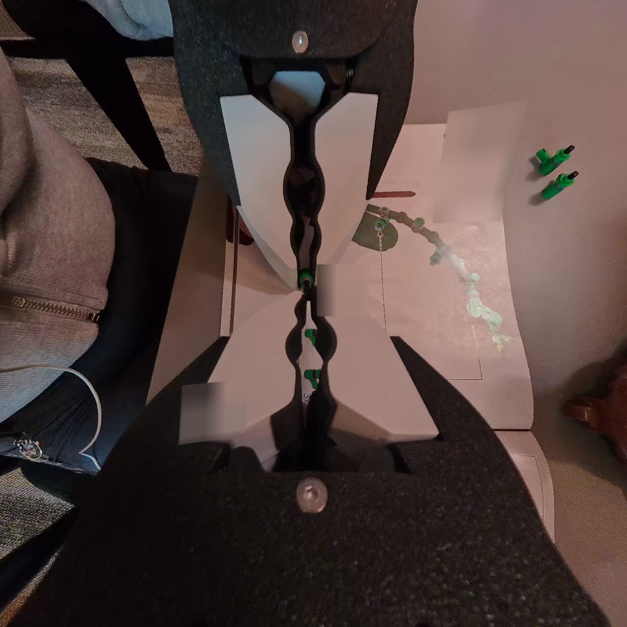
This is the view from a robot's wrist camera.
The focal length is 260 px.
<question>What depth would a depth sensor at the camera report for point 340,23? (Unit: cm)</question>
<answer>9.2 cm</answer>
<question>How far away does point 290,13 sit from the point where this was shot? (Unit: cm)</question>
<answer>9.0 cm</answer>
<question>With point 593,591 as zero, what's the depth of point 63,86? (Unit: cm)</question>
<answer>91.8 cm</answer>
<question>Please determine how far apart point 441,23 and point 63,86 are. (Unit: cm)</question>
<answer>155.0 cm</answer>
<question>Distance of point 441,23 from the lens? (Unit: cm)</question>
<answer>19.6 cm</answer>
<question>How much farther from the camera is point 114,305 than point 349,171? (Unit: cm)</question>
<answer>10.9 cm</answer>
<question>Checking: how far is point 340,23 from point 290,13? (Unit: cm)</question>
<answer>1.8 cm</answer>
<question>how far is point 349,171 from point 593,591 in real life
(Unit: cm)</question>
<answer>24.0 cm</answer>
